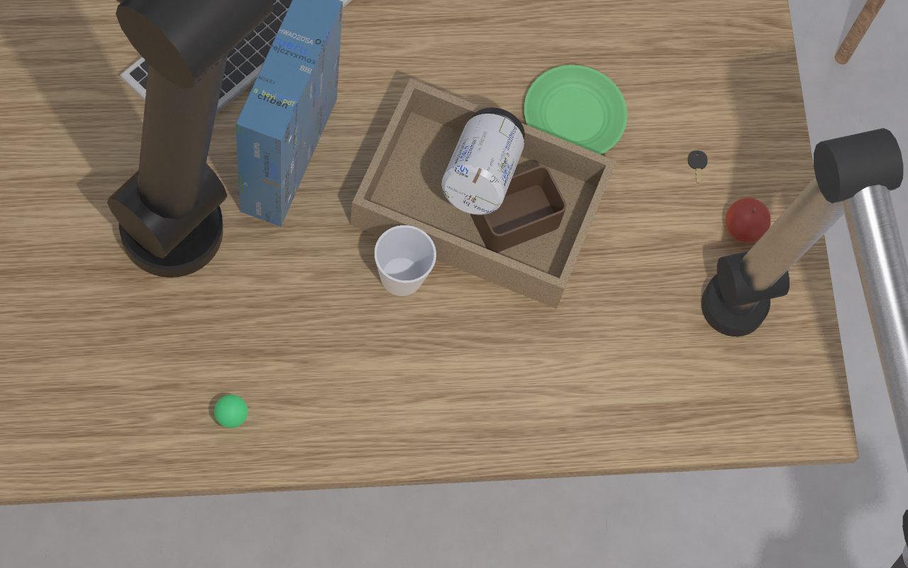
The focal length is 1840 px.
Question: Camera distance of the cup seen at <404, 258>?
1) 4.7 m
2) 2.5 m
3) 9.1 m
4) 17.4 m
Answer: 2

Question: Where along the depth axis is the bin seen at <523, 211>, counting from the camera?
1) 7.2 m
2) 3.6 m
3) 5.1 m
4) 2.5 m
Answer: 4

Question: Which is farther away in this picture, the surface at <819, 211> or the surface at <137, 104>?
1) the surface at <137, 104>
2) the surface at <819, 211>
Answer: 1

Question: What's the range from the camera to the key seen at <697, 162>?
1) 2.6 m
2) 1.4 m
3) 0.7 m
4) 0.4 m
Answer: 1

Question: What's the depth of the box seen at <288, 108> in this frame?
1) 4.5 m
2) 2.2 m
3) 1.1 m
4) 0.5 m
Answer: 2

